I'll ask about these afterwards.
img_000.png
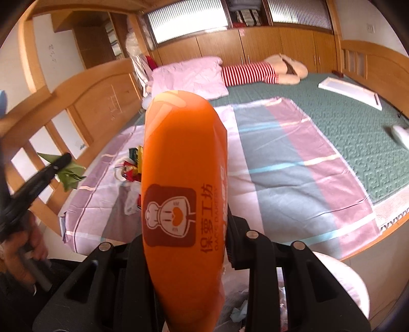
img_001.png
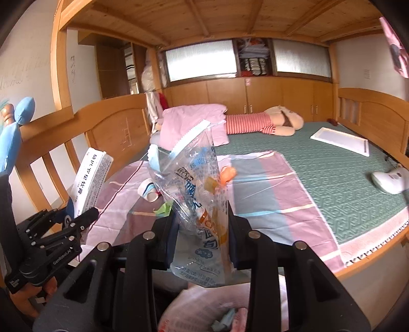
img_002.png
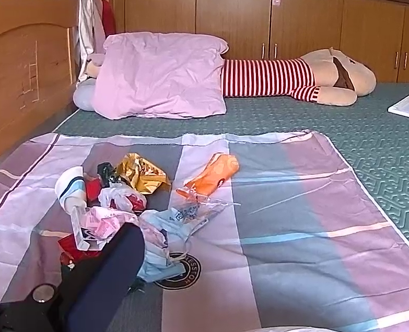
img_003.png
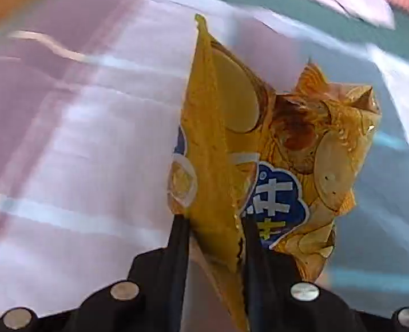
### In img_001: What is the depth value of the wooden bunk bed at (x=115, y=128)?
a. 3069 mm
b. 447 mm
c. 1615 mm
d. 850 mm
d.

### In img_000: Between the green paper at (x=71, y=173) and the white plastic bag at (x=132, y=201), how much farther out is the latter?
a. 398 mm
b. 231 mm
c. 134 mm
b.

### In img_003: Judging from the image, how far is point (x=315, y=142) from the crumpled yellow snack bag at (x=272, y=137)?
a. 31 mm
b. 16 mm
b.

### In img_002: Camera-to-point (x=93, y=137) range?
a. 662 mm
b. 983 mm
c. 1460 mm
b.

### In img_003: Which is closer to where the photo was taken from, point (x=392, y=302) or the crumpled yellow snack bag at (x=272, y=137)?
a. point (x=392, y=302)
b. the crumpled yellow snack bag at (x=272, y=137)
b.

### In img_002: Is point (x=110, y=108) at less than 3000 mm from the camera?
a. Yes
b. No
a.

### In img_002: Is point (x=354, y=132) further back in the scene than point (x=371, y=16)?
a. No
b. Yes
a.

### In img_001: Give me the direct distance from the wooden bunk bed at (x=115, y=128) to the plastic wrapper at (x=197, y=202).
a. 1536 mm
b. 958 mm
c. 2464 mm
b.

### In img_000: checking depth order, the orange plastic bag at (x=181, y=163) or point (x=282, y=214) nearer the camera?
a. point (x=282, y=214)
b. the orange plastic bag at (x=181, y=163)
b.

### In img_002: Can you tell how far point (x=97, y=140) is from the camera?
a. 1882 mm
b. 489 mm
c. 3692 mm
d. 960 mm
d.

